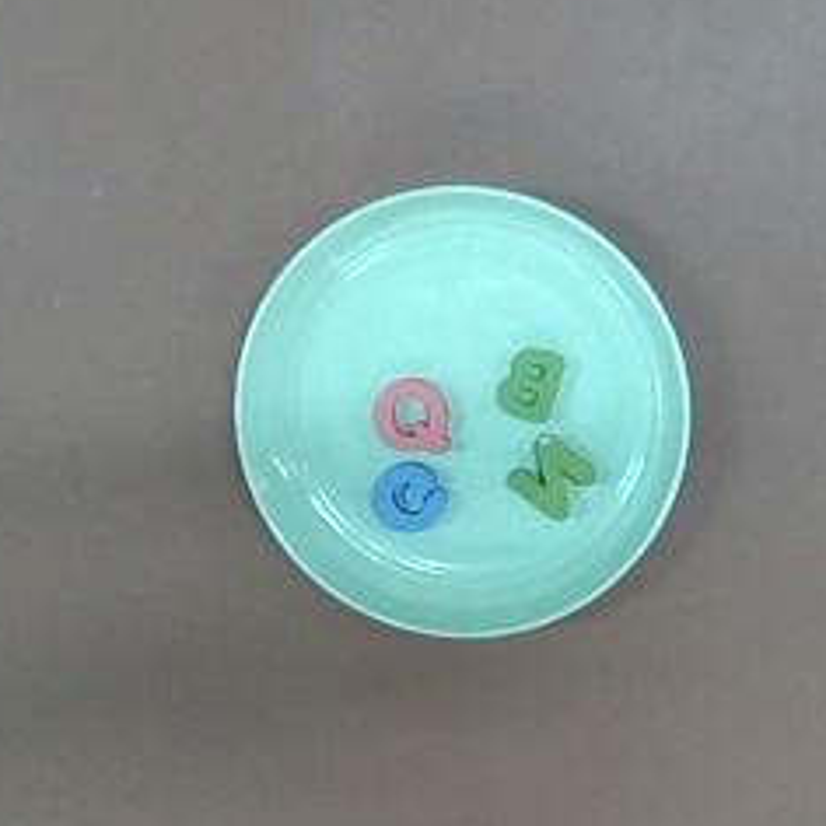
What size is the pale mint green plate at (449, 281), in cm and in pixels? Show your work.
Real size ≈ 19.8 cm
Edges: (301, 251), (623, 572)
Apparent size = √((623 − 301)² + (572 − 251)²) = 455 px
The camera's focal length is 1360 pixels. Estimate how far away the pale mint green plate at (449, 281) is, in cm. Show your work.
Distance from the camera = focal length × real size ÷ apparent size = 1360 × 19.8 ÷ 455 = 59.2 cm
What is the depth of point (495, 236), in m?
0.594
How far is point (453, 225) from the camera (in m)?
0.593
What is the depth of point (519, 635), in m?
0.633
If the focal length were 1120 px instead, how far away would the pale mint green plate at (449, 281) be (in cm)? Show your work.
Distance from the camera = focal length × real size ÷ apparent size = 1120 × 19.8 ÷ 455 = 48.7 cm
